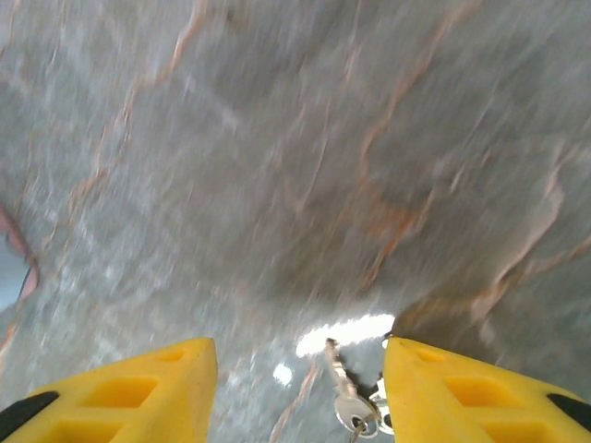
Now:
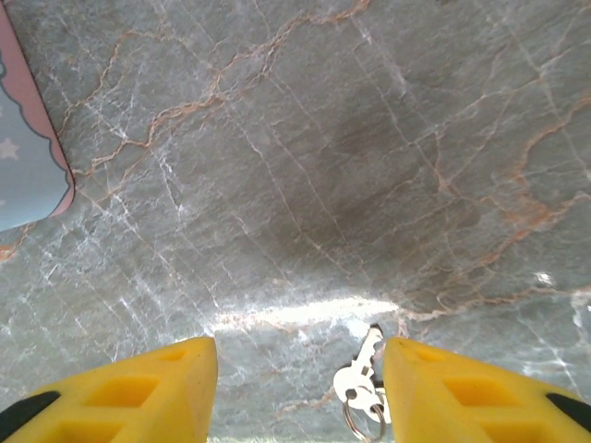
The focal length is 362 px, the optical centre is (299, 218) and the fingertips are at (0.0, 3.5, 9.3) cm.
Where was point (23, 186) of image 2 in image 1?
out of view
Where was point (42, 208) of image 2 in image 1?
[8, 294]
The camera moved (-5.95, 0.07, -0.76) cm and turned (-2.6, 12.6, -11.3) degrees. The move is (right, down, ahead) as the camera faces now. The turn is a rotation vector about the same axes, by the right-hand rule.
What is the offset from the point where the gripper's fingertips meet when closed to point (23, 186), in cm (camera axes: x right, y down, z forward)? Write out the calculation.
Same point in image 1: out of view, so can't triangulate
Estimated depth ≈ 11.1 cm
Right of the camera = (x - centre x) × depth / focal length = (23 - 299) × 11.1 / 362 = -8.5 cm
Down from the camera = (y - centre y) × depth / focal length = (186 - 218) × 11.1 / 362 = -1.0 cm
From the fingertips = (right, down, depth) - fingertips = (-8.5, -1.0, 11.1) - (0.0, 3.5, 9.3) = (-8.5, -4.5, 1.8) cm
Between the fingers? no
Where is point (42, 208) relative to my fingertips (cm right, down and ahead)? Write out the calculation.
Same point in image 1: (8, 294)
Lens distortion: small
With the camera's turn undone = (8, 294) rotated by (2.6, -12.6, 11.3) degrees = (-163, 212)
Parallax in x = -163 - 42 = -205 px
Pixels from centre = -163 - 299 = -462 px
Depth = (focal length × move right - pixels from centre × move ahead) / parallax = (362 × (-5.95) - (-462) × (-0.76)) / (-205) = (-2153.9 - 351.12) / (-205) = -2505.02 / (-205) = 12.2 cm
Right of the camera ≈ -8.8 cm
Down from the camera ≈ -0.4 cm
From the fingertips = (right, down, depth) - fingertips = (-8.8, -0.4, 12.2) - (0.0, 3.5, 9.3) = (-8.8, -3.9, 2.9) cm
Between the fingers? no
